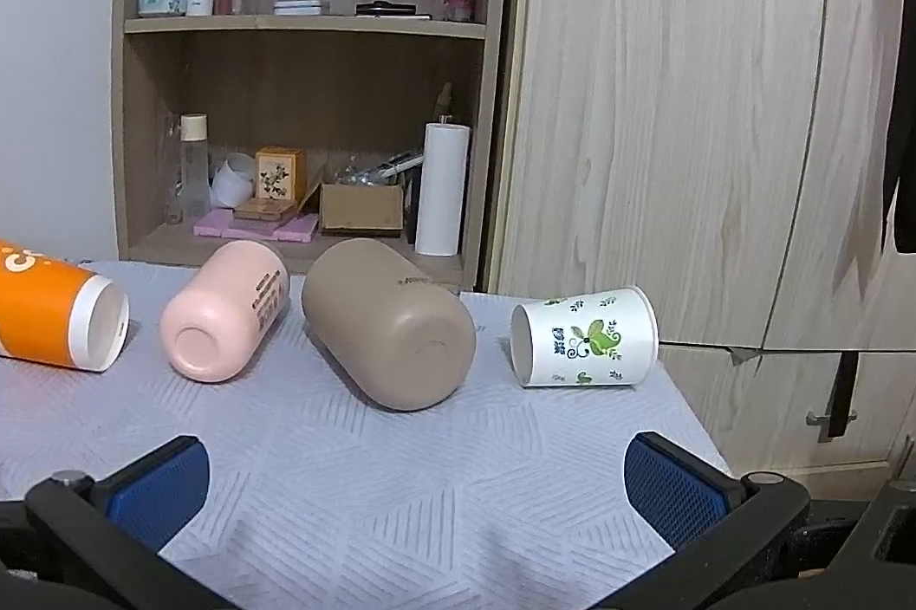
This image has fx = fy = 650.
Operator: Width of the white printed paper cup located at (593, 338) please. No need to be exact. Tell me briefly.
Robot: About 2 inches, judging by the image.
Operator: What would you say the width of the pink tumbler is? No need to be exact. Tell me briefly.
Robot: About 2 inches across.
Operator: What is the longest measurement of the white printed paper cup located at (593, 338)? No need to be exact. Tell me briefly.
Robot: My estimate is 4 inches.
